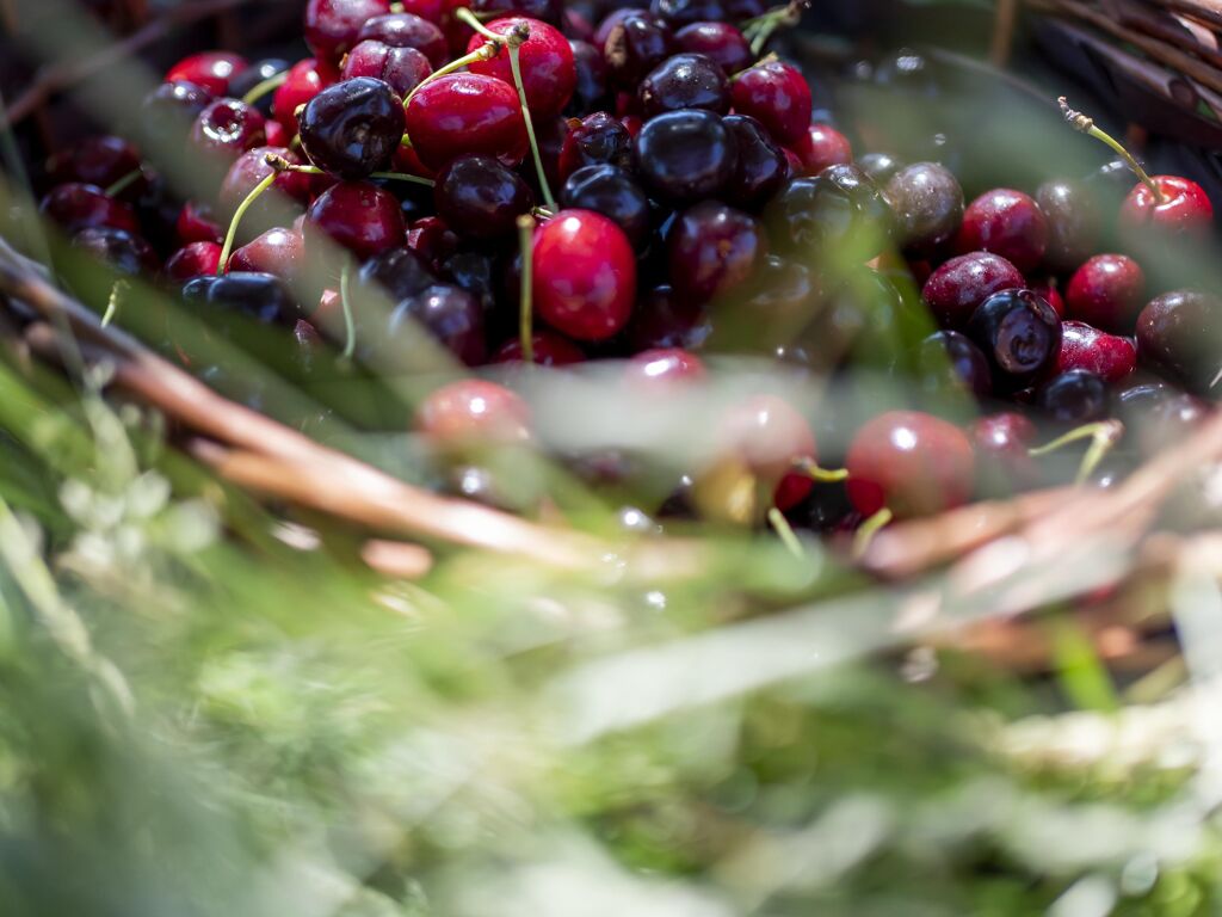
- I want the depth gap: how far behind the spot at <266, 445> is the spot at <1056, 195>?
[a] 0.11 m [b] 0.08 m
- [a]
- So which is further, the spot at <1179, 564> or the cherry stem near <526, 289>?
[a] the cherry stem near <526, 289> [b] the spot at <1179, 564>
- [a]
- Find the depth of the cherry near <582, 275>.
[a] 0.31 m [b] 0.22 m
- [a]
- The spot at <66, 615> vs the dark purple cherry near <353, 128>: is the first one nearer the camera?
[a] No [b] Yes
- [b]
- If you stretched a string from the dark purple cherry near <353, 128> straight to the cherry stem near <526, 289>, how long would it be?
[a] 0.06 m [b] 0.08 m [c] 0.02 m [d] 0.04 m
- [a]
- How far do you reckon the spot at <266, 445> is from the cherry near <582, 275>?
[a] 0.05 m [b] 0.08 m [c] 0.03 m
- [b]
